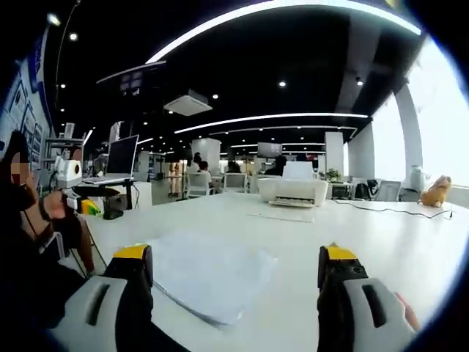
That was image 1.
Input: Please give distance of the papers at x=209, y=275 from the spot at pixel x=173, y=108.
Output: About 3795mm.
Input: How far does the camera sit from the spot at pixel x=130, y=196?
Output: About 817mm.
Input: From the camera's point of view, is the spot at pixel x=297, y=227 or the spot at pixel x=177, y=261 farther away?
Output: The spot at pixel x=297, y=227.
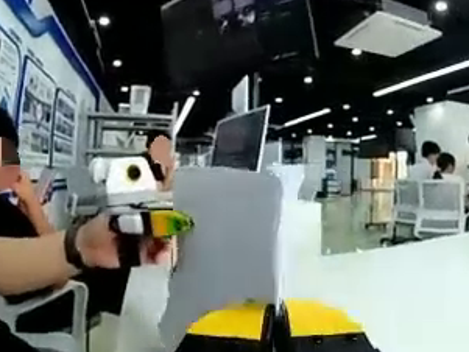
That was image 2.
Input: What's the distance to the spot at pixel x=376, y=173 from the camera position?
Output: About 4726mm.
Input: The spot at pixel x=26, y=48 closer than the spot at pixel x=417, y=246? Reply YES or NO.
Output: NO.
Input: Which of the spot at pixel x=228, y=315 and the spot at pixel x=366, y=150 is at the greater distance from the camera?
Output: The spot at pixel x=366, y=150.
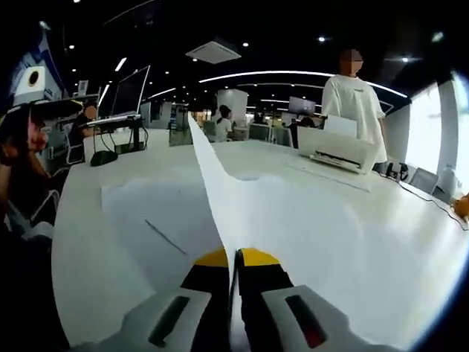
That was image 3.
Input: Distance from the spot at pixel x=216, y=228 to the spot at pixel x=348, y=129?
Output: About 990mm.
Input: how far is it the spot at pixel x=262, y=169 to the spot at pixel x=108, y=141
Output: About 1835mm.
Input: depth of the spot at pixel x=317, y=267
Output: About 111mm.
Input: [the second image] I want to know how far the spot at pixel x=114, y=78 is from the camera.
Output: About 5552mm.
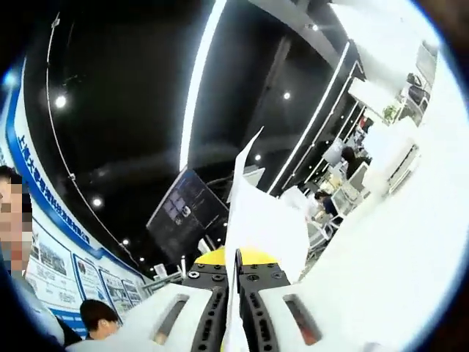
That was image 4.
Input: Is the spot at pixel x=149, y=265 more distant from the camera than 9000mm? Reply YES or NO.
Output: NO.
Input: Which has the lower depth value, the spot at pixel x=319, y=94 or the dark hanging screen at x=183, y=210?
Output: The dark hanging screen at x=183, y=210.
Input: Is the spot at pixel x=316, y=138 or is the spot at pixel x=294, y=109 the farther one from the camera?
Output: The spot at pixel x=316, y=138.
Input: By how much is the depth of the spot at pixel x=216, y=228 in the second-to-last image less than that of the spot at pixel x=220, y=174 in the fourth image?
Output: 3152mm.
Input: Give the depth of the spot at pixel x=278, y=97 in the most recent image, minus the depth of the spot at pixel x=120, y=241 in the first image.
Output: 2359mm.
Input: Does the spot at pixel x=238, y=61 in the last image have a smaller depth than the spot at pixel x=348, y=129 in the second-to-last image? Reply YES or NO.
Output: NO.
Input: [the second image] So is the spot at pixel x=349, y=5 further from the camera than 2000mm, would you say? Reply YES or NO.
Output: YES.
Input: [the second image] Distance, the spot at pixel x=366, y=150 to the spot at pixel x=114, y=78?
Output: About 4557mm.
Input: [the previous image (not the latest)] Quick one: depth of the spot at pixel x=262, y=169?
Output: About 410mm.
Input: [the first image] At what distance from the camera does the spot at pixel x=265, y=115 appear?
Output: About 4169mm.
